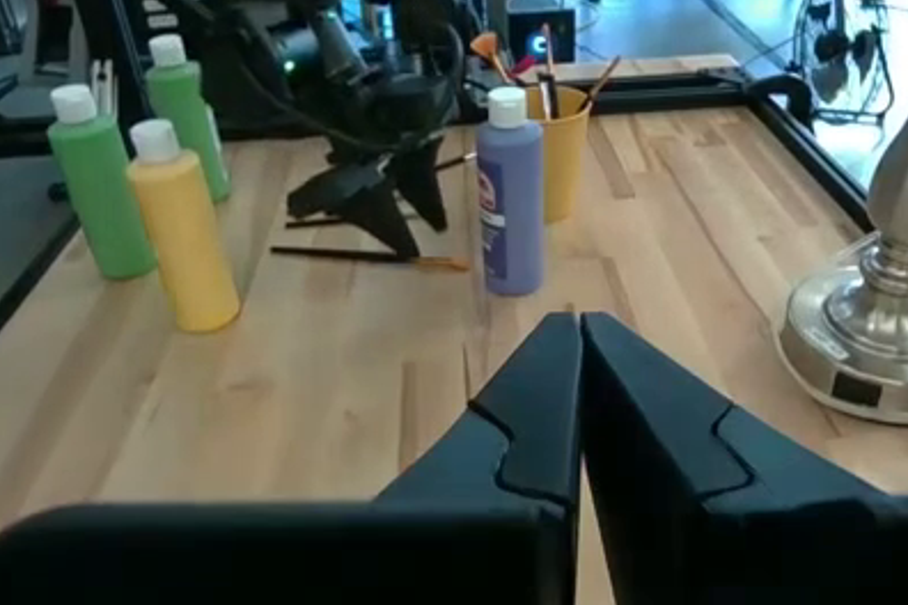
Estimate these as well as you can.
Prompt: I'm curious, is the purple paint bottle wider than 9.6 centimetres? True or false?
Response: false

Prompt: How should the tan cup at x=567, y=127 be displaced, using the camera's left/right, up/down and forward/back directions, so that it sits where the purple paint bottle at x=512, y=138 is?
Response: left by 4.5 centimetres; down by 2.2 centimetres; back by 10.8 centimetres

